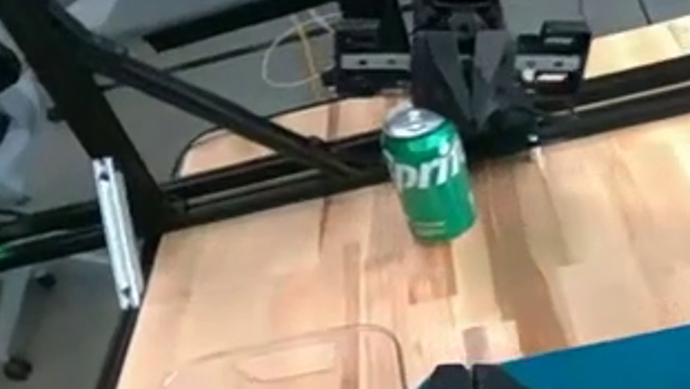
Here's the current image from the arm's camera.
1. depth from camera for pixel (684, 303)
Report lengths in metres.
0.530 m.
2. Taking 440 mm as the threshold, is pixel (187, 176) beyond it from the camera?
Yes.
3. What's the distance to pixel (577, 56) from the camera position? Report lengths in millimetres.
Close to 520 mm.
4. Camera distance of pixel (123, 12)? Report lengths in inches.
Roughly 48.0 in.
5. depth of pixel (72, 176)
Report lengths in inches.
The depth is 81.2 in.
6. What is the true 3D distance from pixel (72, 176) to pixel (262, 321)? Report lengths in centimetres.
My estimate is 156.3 cm.
